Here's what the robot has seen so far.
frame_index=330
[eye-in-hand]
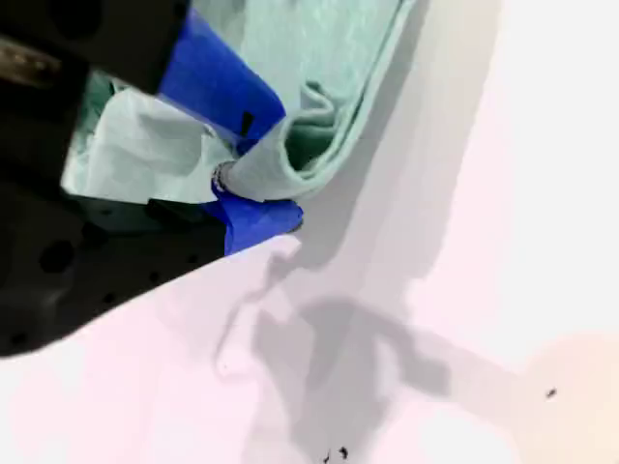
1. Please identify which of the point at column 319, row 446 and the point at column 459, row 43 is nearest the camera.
the point at column 459, row 43
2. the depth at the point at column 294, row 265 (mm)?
roughly 175 mm
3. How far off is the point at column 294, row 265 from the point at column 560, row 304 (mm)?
roughly 103 mm
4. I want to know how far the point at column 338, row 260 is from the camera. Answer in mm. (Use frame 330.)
roughly 164 mm
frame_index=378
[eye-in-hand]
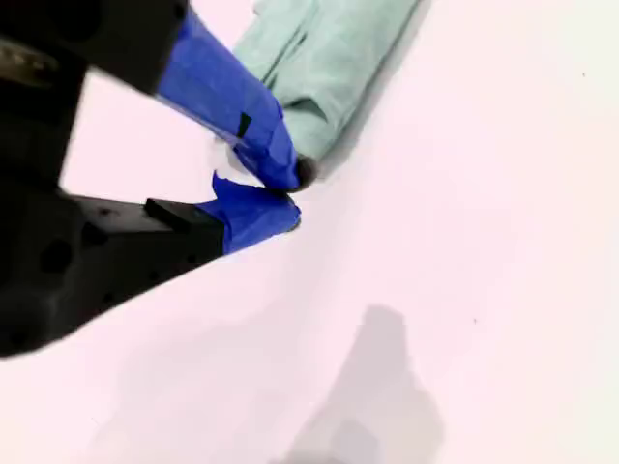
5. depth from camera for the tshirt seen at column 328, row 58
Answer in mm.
roughly 185 mm
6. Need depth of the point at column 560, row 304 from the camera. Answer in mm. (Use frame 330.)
roughly 123 mm
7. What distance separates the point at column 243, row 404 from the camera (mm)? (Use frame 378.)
roughly 172 mm
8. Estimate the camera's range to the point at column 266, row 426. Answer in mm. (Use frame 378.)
roughly 163 mm
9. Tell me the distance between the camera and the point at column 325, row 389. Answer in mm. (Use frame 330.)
roughly 164 mm
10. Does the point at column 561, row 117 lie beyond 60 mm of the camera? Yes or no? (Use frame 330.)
yes
